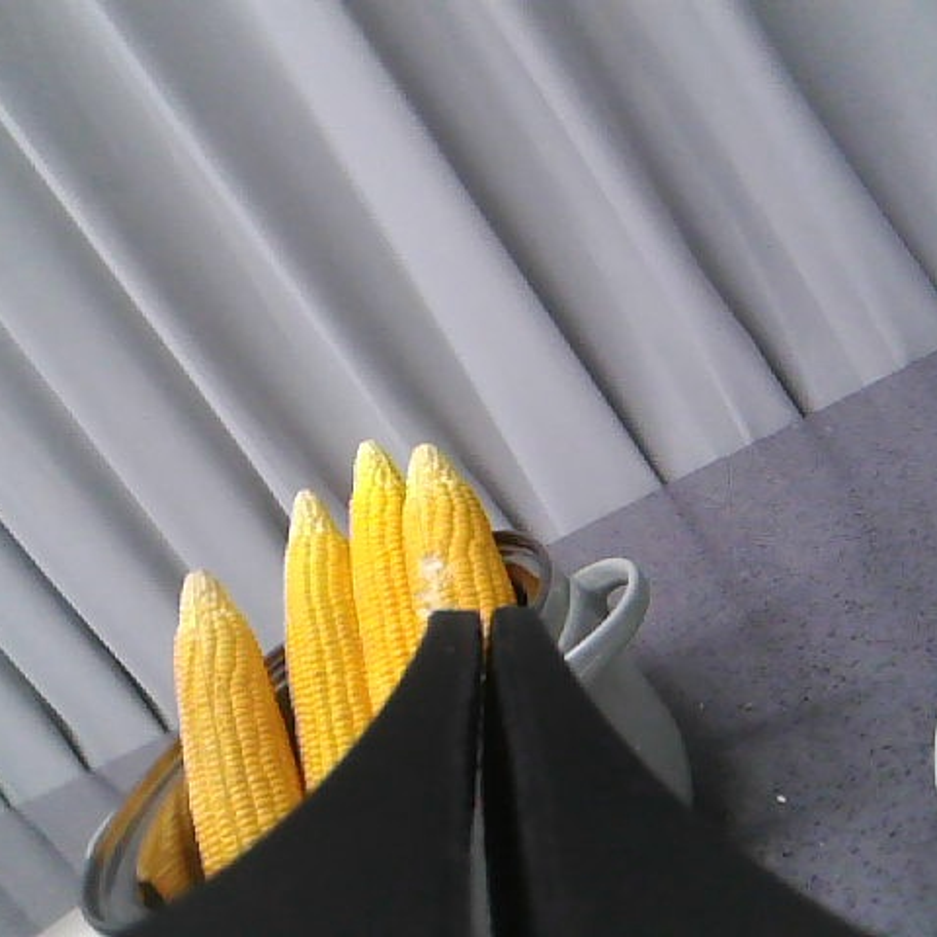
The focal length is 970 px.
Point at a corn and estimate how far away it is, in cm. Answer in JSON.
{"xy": [237, 746], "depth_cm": 45.5}
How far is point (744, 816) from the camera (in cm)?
41.8
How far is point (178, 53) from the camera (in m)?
0.763
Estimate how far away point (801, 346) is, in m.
0.760
